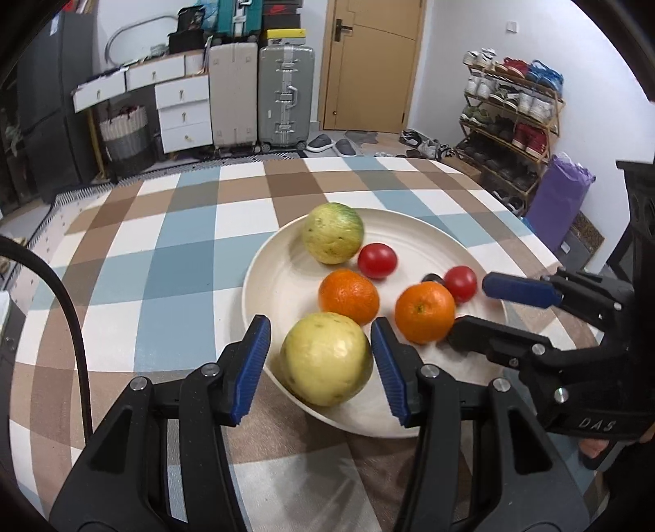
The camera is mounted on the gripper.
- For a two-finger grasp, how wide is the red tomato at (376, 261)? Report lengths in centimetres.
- 3.2 cm, roughly.
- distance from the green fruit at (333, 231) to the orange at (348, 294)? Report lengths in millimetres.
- roughly 53 mm
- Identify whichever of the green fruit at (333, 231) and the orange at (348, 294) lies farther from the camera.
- The green fruit is further.
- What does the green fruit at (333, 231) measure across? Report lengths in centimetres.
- Best guess: 4.6 cm.
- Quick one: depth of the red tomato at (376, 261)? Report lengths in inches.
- Its depth is about 7.3 in.
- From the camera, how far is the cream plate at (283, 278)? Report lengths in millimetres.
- The depth is 192 mm.
